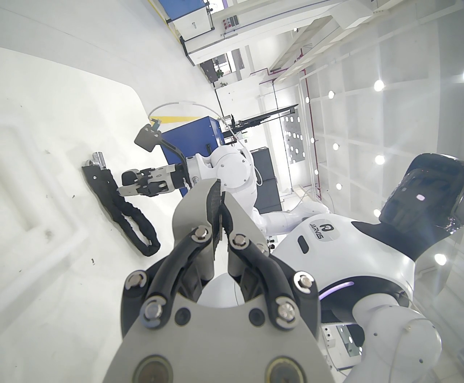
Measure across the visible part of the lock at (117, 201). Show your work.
Actual span ≈ 26.9 cm
Edge pixels: (88, 160), (154, 253)
Span in the image = sqrt((154 - 88)^2 + (253 - 160)^2) = 114 px
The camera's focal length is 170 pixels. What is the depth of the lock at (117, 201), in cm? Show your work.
Depth = focal length * actual span / span in the image = 170 * 26.9 / 114 = 40.1 cm
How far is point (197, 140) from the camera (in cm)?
92.3
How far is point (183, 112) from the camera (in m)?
3.12
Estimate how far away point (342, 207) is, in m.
5.83
